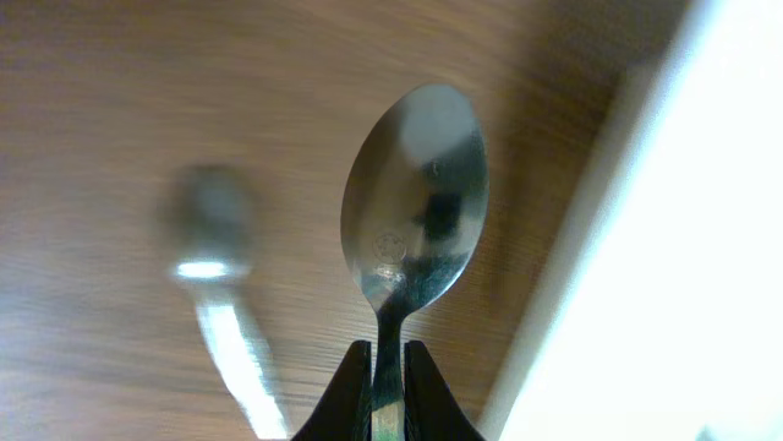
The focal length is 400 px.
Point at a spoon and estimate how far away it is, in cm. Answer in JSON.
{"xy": [211, 214], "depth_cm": 15.8}
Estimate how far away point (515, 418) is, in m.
0.22
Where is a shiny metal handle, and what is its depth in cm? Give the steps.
Position in the image: (237, 347)
Opposite edges: (221, 373), (269, 349)
Size in pixels = √((269 - 221)² + (373 - 349)²) = 54 px
Physical size ≈ 2.4 cm
Distance from the camera = focal length × physical size / size in pixels = 400 × 2.4 / 54 = 17.8 cm
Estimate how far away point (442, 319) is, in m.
0.20
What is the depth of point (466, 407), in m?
0.21
